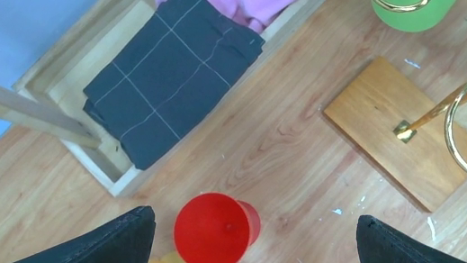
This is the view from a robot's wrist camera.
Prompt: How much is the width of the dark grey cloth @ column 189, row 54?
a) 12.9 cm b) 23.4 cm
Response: b) 23.4 cm

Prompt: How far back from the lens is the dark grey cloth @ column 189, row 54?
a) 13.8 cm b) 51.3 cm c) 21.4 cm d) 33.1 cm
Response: b) 51.3 cm

